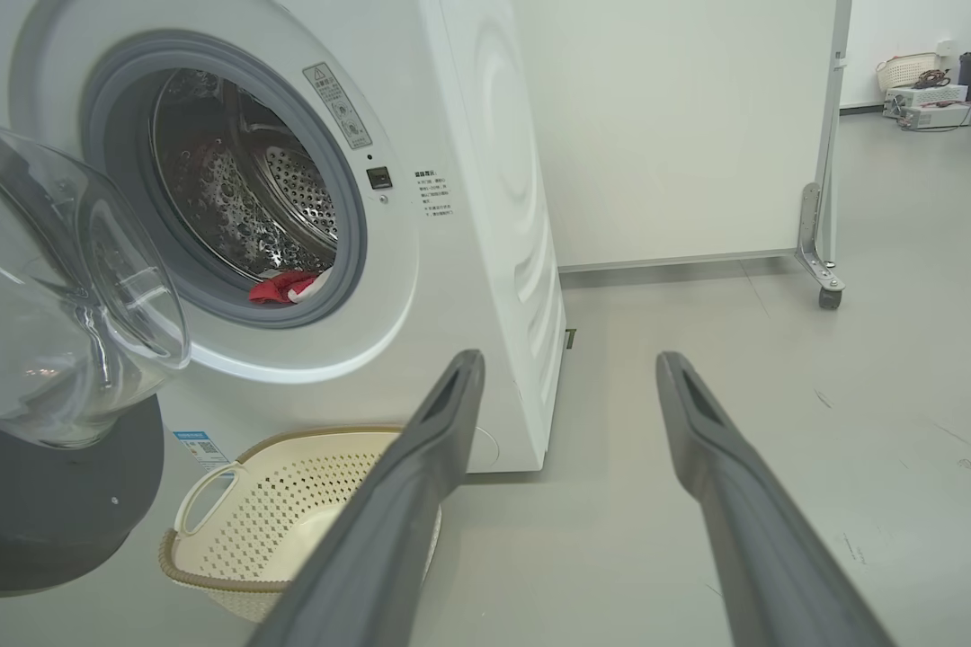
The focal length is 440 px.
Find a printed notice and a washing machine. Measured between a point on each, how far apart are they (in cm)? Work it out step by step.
Printed notice: pixel (431, 182), depth ≈ 42.7 cm
Washing machine: pixel (303, 128), depth ≈ 41.9 cm
Difference in the image plane ≈ 13.3 cm
Depth difference = 42.7 − 41.9 = 0.8 cm
Distance = √(difference in the image plane² + depth difference²) = √(13.3² + 0.8²) = 13.3 cm
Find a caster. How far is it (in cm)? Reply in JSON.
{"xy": [830, 297], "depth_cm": 85.8}
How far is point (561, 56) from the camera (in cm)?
87.4
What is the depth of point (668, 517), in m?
0.559
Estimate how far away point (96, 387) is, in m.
0.322
